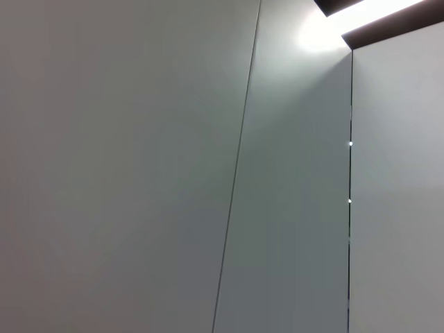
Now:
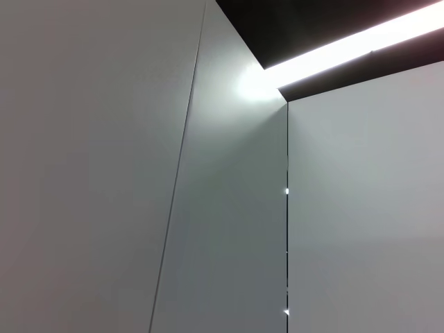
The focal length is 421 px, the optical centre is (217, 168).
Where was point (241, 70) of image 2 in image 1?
[303, 19]
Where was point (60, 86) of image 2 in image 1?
[138, 50]
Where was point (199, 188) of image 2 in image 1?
[262, 139]
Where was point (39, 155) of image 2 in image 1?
[125, 112]
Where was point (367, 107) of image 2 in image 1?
[436, 52]
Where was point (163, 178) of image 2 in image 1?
[229, 130]
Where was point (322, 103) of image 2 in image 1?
[389, 50]
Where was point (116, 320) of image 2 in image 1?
[194, 252]
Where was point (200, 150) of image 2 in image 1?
[263, 104]
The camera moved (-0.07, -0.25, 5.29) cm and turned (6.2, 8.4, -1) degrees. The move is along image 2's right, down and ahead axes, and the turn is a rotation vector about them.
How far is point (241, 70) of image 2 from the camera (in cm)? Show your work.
In image 1: (303, 19)
Lens distortion: small
Corrected for the turn = (303, 19) rotated by (-6.2, -8.4, 1) degrees = (240, 72)
Disparity in y = 72 - 70 = 2 px, too small to triangulate
Depth by eye ≈ 92.1 cm
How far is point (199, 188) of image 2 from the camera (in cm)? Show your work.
In image 1: (262, 139)
Lens distortion: small
Corrected for the turn = (262, 139) rotated by (-6.2, -8.4, 1) degrees = (200, 185)
Disparity in y = 185 - 188 = -3 px, too small to triangulate
Depth by eye ≈ 68.2 cm
